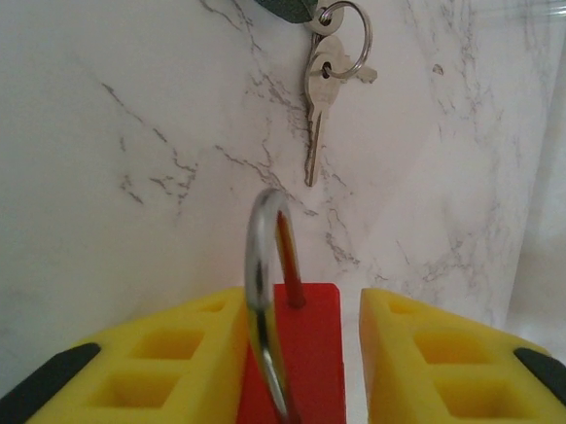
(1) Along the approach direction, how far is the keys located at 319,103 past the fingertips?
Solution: 43 mm
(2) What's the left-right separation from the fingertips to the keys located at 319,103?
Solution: 3 mm right
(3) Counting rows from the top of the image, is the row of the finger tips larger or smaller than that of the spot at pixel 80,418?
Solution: smaller
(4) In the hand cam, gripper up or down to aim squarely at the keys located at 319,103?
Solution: up
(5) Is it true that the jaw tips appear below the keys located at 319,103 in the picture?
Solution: yes
